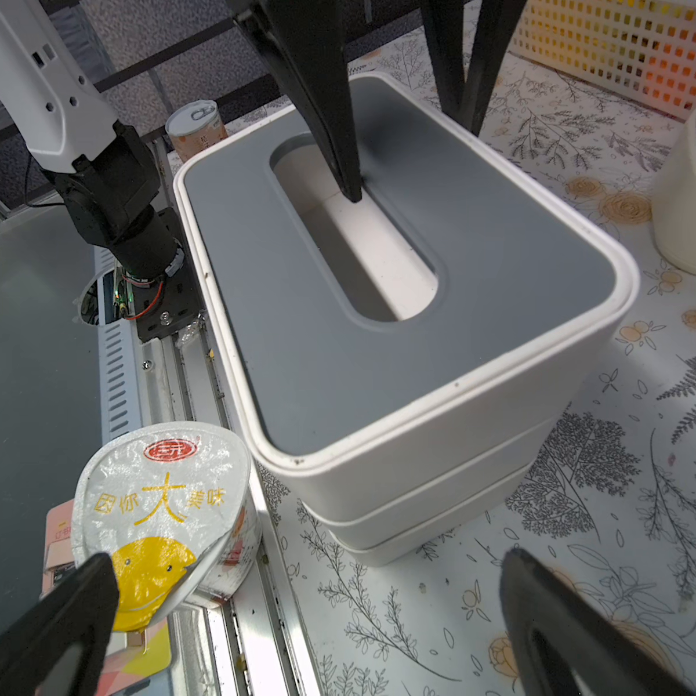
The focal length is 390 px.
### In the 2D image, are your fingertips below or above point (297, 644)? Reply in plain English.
In the 2D image, the fingertips are above point (297, 644).

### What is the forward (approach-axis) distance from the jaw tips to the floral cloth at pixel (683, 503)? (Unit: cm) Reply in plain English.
The forward distance from the fingertips along the tool axis to the floral cloth at pixel (683, 503) is 10.4 cm.

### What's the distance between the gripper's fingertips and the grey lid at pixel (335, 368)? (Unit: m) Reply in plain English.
The straight-line distance between the gripper tips and the grey lid at pixel (335, 368) is 0.052 m.

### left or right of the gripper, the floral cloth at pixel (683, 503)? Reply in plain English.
Relative to the end effector, the floral cloth at pixel (683, 503) falls on the right.

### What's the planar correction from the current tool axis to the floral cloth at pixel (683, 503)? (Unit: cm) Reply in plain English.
To line the gripper up with the floral cloth at pixel (683, 503) in its own frame, it should move 21.8 cm to the right and 8.6 cm down.

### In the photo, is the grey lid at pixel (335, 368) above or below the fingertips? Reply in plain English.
In the photo, the grey lid at pixel (335, 368) is above the fingertips.

